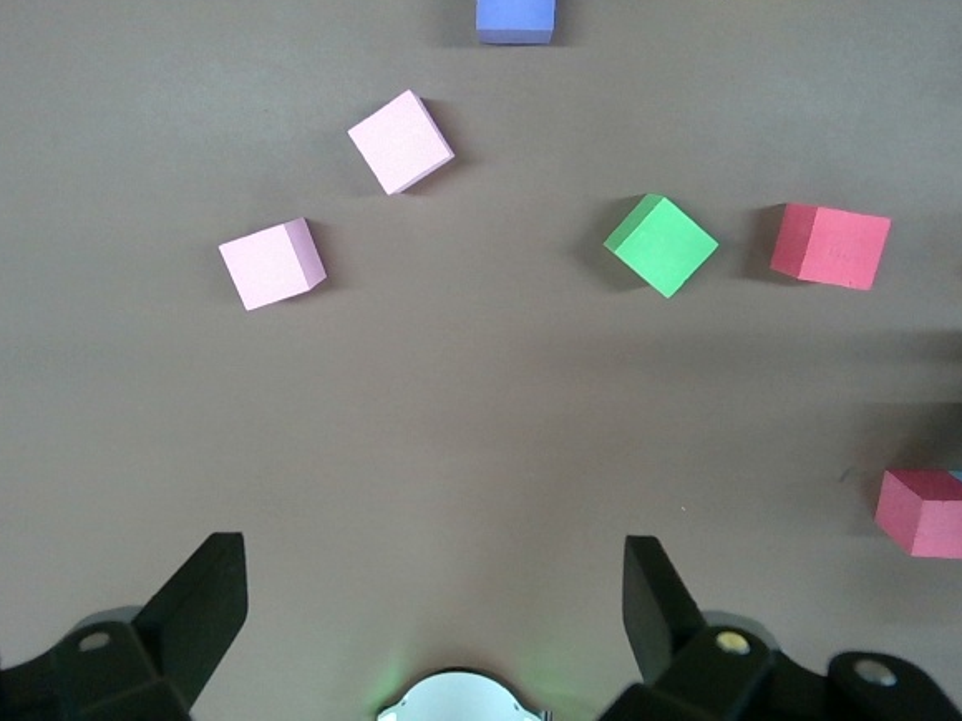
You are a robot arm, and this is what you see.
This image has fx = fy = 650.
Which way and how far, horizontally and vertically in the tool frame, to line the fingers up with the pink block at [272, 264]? 16.1 cm left / 8.4 cm up.
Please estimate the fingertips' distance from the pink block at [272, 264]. Around 42.8 cm.
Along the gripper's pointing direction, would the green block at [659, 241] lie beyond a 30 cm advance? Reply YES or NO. YES.
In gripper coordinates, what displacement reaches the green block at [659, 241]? 16.1 cm right / 10.3 cm up / 37.4 cm forward.
